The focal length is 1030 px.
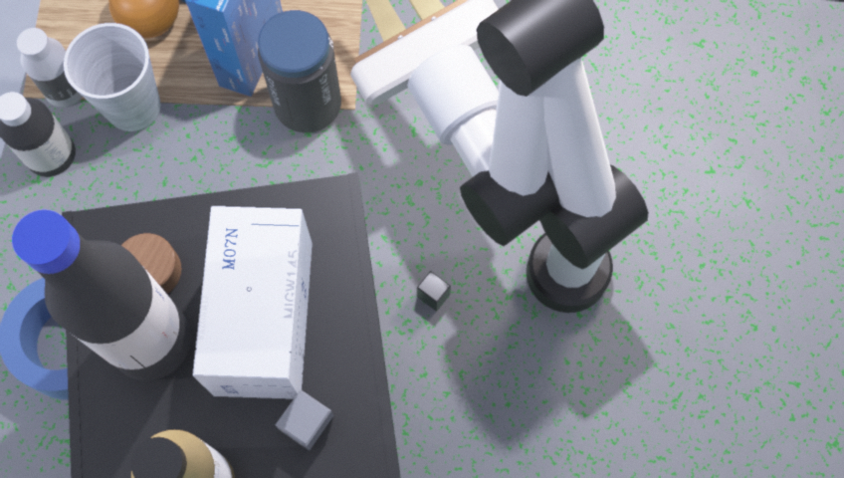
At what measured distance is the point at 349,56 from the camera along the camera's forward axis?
3.738 feet

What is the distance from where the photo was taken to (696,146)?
3.631 ft

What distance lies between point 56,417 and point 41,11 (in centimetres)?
45.9

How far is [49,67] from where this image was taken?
41.25 inches

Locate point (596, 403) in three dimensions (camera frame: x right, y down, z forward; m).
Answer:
(0.172, 0.162, 1.016)

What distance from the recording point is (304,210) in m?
0.791

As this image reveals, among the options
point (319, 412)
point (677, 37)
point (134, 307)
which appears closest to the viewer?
point (134, 307)

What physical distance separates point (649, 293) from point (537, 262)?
0.406 feet

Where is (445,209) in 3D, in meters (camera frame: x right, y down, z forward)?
(0.025, -0.031, 1.083)

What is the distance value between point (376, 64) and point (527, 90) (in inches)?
7.75

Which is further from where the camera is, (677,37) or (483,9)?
(677,37)

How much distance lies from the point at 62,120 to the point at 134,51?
0.124m

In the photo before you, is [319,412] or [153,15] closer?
[319,412]

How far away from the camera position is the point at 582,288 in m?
1.018

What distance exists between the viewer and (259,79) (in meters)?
1.128

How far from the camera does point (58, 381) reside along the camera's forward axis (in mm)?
974

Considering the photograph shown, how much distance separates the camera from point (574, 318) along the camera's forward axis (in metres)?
1.045

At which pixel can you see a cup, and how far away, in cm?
[111,72], 109.6 cm
